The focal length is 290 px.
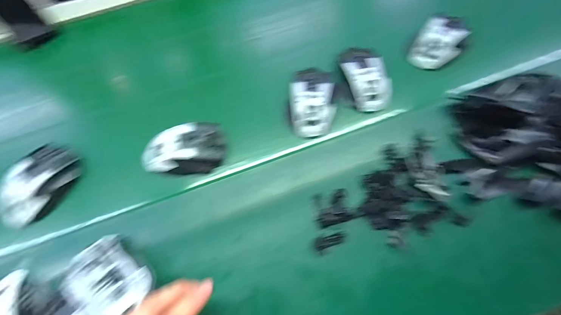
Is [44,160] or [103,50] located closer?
[44,160]

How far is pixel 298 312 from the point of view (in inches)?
13.92

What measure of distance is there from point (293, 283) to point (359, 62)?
0.33m

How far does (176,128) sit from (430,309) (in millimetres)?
413

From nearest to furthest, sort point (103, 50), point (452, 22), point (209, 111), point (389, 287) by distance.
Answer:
point (389, 287) → point (452, 22) → point (103, 50) → point (209, 111)

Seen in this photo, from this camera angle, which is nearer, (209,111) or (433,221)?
(433,221)

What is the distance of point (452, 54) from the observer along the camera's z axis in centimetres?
45.1

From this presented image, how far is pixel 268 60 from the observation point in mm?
882

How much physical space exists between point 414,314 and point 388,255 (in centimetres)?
7.7

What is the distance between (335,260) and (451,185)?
187mm

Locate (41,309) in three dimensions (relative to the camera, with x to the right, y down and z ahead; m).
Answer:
(-0.284, 0.181, 0.339)

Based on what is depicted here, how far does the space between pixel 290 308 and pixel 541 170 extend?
1.237 ft

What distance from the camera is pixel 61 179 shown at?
406 mm

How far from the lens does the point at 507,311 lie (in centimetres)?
35.7

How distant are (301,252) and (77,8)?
1.892 ft

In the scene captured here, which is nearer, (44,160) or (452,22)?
(44,160)

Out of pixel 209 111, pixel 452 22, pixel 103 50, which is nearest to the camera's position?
pixel 452 22

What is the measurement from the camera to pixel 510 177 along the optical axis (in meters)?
0.38

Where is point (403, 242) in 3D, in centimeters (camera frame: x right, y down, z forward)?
(15.6, 10.9, 36.4)

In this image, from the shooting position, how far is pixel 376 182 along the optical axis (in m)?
0.38

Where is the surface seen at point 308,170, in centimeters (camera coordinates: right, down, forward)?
(3.9, 1.8, 39.8)

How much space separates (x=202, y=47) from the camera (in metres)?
0.82

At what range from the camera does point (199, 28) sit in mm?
797
